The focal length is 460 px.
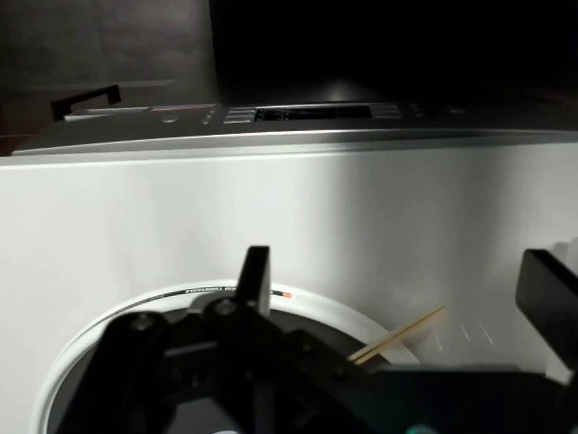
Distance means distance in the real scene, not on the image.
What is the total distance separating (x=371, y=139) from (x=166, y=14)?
3.069 ft

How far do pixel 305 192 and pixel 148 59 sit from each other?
0.95 metres

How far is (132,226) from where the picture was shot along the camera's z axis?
440 mm

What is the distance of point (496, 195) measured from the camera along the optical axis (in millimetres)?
409

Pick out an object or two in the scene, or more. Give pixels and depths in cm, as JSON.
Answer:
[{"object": "dark appliance panel", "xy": [308, 114], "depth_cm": 49.5}, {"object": "sticks", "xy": [399, 335], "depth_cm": 46.2}]

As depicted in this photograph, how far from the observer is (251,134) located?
43.8 centimetres

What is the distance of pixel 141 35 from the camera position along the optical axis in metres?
1.18

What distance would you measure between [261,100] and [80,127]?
207mm

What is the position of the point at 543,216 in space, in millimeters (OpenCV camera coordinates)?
(232, -1, 414)

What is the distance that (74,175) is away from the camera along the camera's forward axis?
16.79 inches

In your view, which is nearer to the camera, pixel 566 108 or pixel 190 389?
pixel 190 389

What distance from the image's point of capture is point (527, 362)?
1.555 feet

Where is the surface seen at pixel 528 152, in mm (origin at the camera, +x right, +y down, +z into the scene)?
(208, -56, 395)

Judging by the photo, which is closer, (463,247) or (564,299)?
(564,299)

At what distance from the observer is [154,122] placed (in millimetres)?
510

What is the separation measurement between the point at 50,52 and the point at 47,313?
3.176 feet

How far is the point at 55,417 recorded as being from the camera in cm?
49.3

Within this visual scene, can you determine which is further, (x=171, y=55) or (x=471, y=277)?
(x=171, y=55)
